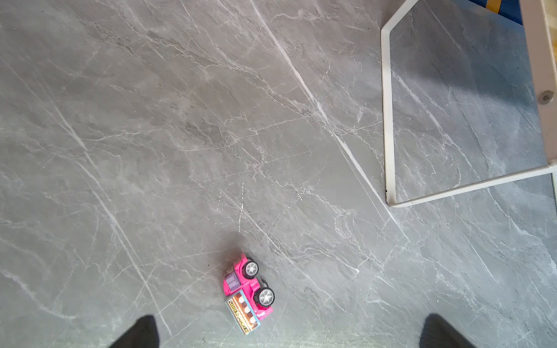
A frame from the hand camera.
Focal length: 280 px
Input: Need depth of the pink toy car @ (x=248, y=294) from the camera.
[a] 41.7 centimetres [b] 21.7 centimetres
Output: [b] 21.7 centimetres
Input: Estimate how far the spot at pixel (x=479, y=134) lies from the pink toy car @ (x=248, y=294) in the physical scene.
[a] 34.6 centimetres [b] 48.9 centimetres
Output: [a] 34.6 centimetres
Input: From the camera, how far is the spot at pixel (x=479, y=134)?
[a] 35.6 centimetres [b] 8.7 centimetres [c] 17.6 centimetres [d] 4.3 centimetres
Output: [a] 35.6 centimetres
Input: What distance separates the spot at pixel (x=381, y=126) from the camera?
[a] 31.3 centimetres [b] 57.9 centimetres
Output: [a] 31.3 centimetres
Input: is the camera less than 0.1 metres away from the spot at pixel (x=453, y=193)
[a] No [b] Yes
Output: [a] No
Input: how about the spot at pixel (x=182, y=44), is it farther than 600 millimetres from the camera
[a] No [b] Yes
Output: [a] No
